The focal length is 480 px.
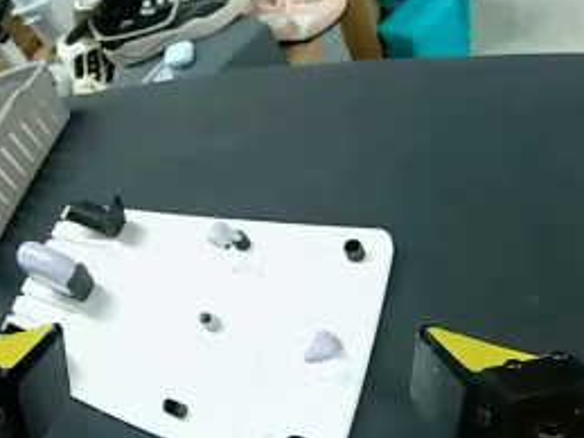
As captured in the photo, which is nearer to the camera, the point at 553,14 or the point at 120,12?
the point at 120,12

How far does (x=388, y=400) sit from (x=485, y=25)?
1619mm

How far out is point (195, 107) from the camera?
452 mm

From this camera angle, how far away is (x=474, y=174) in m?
0.306

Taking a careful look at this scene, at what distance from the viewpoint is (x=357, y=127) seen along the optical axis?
366 mm

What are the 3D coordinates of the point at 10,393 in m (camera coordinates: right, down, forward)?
(-0.049, 0.034, 0.071)

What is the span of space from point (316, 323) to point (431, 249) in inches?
3.29

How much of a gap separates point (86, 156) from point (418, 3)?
1.024 meters

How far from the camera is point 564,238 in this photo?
259mm

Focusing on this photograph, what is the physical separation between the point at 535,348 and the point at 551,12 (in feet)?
5.484

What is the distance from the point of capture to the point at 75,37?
2.690 ft

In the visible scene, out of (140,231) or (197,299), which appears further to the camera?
(140,231)

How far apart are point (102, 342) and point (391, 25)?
1.080 m

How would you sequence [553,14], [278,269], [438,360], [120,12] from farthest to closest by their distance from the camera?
[553,14] > [120,12] > [278,269] > [438,360]

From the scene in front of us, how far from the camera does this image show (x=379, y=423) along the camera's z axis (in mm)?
239

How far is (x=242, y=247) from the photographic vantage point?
32.1 cm

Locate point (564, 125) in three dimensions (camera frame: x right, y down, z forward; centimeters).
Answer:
(20.0, -6.1, 30.0)

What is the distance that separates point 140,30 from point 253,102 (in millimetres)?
433

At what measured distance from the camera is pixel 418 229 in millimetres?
299

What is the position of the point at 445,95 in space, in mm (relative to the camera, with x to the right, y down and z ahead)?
(123, -94, 355)

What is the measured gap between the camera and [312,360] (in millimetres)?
263

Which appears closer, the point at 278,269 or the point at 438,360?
the point at 438,360

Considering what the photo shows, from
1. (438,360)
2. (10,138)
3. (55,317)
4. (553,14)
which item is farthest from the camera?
(553,14)
